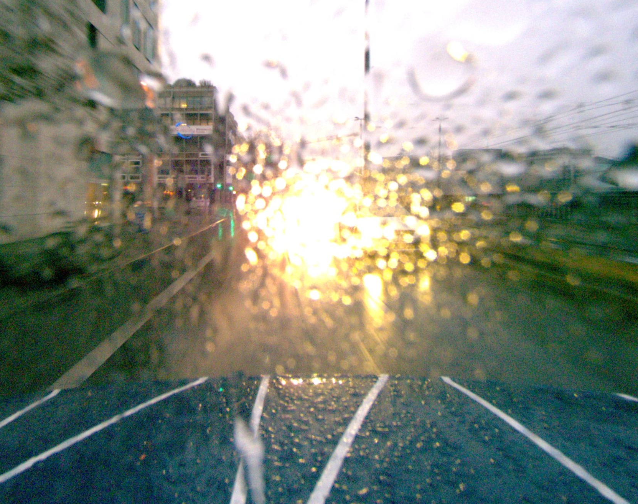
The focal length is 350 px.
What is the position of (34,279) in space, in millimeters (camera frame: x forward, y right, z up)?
(6492, -5790, -593)

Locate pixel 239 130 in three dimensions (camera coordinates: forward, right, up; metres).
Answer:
(74.54, -18.03, 27.35)

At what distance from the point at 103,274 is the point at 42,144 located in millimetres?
6860

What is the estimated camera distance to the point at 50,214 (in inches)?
441

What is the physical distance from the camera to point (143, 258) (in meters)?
9.38

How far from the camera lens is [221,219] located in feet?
79.0

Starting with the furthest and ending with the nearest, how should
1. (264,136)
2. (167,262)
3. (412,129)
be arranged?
(264,136) → (412,129) → (167,262)

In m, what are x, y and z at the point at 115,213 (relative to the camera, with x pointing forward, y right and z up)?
(16.22, -10.24, 1.85)

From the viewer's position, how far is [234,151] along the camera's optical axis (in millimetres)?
68017

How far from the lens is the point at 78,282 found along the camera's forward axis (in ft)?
21.6

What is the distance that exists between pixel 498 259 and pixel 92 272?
8881 mm

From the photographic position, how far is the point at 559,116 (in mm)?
16731

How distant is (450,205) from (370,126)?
41.6ft

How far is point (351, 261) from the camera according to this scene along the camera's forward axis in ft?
32.5

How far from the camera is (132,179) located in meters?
55.4

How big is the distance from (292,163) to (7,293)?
75.1 m

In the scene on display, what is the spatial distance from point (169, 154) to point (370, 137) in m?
46.5

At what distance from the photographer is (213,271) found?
7.85 meters

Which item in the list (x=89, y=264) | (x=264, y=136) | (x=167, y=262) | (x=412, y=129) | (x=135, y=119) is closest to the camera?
(x=89, y=264)

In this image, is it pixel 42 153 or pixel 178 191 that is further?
pixel 178 191

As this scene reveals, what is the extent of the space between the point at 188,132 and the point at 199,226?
143ft

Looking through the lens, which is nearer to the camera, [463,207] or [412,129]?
[463,207]

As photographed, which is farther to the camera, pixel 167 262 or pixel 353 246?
pixel 353 246
